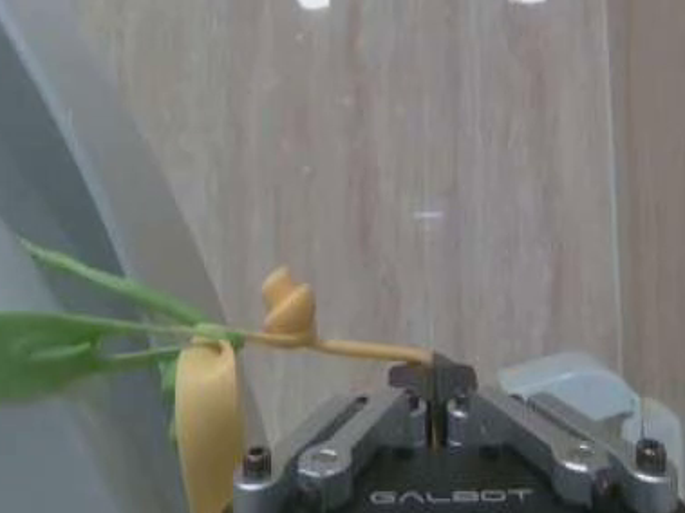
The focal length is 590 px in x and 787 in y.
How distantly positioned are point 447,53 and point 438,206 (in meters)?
0.135

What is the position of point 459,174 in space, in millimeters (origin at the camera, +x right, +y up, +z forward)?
(135, 71, 650)

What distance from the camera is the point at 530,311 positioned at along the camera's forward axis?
0.628 metres

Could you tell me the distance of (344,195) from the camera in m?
0.672

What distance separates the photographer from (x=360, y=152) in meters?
0.670

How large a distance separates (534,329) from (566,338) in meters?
0.035

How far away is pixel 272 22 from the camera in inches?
27.36

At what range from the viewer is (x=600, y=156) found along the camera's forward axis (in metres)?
0.621

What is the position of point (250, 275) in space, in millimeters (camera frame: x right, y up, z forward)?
(-102, -14, 689)

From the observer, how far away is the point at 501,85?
645mm

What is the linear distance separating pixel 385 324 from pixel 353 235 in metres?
0.084

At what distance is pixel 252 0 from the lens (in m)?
0.700

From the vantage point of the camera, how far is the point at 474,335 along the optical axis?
0.635 metres

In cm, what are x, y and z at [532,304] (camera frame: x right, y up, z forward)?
(21.0, -3.9, 62.8)

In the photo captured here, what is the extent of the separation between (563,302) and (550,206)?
81 mm

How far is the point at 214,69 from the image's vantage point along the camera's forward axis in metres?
0.703

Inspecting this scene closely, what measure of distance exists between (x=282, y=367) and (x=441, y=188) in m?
0.244

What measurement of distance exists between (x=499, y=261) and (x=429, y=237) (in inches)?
3.19
